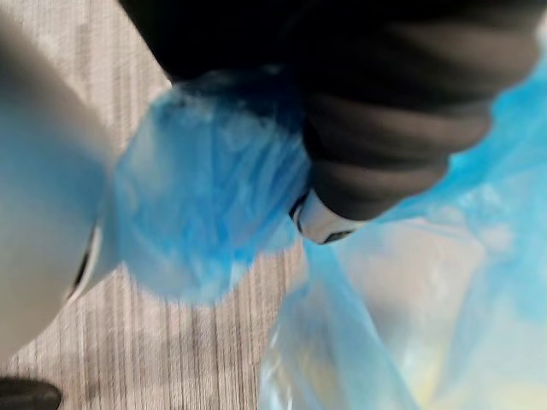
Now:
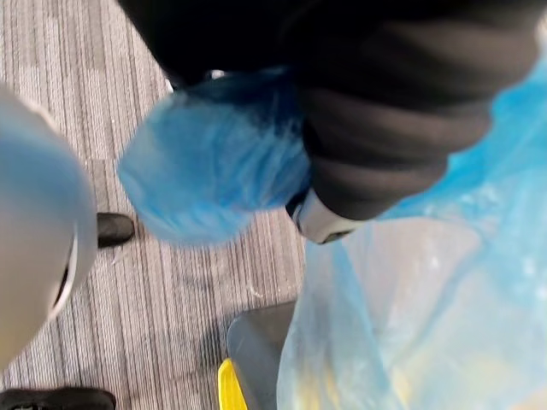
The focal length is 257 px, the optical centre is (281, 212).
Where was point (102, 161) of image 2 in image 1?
hidden
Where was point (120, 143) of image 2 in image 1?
hidden
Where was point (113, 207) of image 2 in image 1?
hidden
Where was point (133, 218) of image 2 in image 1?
hidden
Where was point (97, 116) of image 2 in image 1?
hidden
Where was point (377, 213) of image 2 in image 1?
on the gripper
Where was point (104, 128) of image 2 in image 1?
hidden
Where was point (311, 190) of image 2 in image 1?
on the gripper
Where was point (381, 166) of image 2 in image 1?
on the gripper
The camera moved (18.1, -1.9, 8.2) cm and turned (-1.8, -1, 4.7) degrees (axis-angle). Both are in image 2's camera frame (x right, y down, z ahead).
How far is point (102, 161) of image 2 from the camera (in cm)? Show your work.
Same point in image 1: hidden, so can't triangulate
Depth ~ 51.8 cm
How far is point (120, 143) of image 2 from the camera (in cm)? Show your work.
Same point in image 1: hidden, so can't triangulate
Depth ~ 53.6 cm
